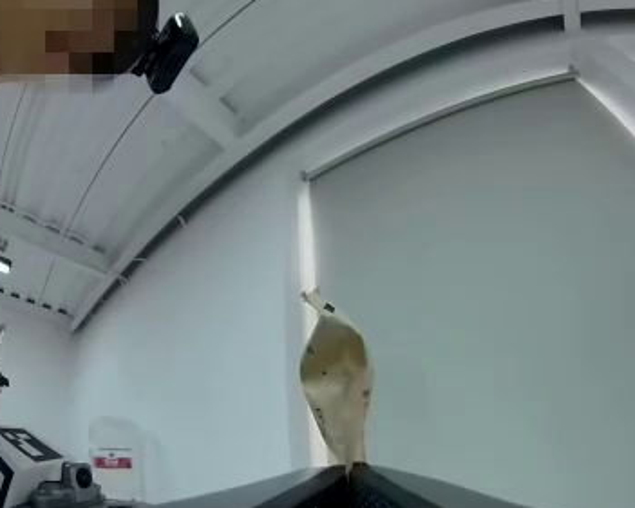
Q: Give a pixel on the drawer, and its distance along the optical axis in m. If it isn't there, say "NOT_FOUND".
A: NOT_FOUND
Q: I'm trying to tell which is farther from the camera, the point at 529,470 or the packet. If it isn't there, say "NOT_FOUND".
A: The point at 529,470
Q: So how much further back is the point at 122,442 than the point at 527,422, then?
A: 0.480 m
